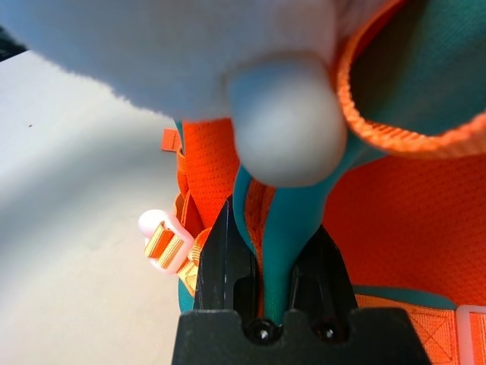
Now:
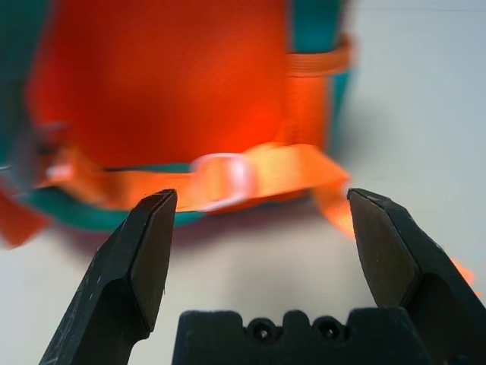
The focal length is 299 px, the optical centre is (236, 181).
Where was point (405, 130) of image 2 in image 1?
out of view
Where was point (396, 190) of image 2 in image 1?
out of view
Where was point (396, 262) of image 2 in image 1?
on the gripper
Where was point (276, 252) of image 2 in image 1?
out of view
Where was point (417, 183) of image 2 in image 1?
out of view
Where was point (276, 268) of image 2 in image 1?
out of view
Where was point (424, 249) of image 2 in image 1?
on the gripper
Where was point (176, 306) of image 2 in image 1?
out of view
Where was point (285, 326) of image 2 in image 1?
on the gripper
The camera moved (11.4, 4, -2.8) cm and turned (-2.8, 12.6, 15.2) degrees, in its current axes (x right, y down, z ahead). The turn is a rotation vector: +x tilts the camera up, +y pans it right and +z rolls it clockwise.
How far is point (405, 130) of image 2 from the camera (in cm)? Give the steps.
Match in image 1: out of view, so can't triangulate
Depth by eye ~ 27.8 cm
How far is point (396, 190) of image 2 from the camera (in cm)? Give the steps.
Match in image 1: out of view, so can't triangulate
Depth by eye ~ 23.5 cm
